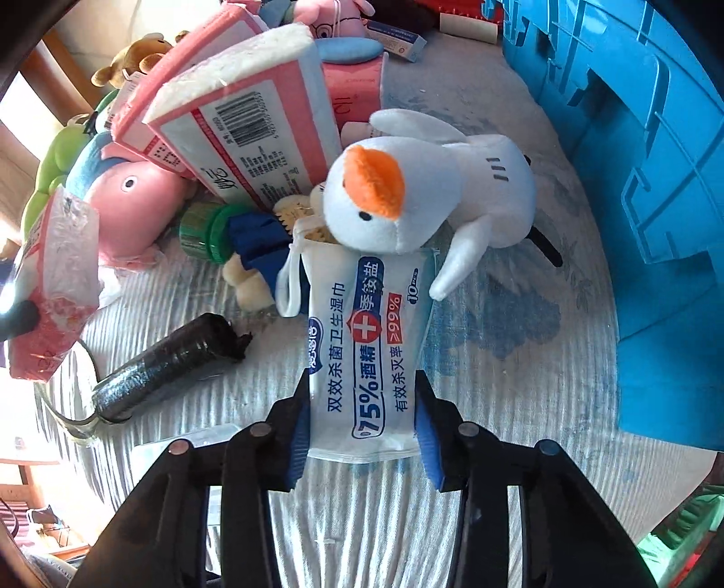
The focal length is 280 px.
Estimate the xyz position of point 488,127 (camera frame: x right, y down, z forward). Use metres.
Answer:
(0.118, -0.168, 0.196)

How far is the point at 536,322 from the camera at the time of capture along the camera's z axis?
0.465 ft

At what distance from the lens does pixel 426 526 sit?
11.4 cm

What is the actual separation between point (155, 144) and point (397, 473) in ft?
0.790

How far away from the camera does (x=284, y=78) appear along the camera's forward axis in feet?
0.270

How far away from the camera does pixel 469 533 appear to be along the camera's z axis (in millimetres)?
42

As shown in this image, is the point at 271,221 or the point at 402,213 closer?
the point at 402,213

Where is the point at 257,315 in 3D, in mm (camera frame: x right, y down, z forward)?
(-63, 4, 160)

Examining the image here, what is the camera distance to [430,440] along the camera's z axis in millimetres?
81

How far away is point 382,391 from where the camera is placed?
105 millimetres

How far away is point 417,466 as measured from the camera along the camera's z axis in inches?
4.94

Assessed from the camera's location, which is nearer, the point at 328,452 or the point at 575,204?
the point at 328,452

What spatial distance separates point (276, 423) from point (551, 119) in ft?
1.137

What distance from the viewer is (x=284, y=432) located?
80 mm

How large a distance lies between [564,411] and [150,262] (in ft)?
1.027

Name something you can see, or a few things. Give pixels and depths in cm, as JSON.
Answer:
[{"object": "white plush duck", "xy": [426, 199], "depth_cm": 9.2}, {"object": "black roll", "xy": [168, 362], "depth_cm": 12.9}, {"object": "small doll", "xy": [254, 253], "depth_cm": 13.4}, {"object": "green jar", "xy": [204, 231], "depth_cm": 14.1}]

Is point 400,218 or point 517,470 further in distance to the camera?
point 400,218

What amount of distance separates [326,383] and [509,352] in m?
0.104
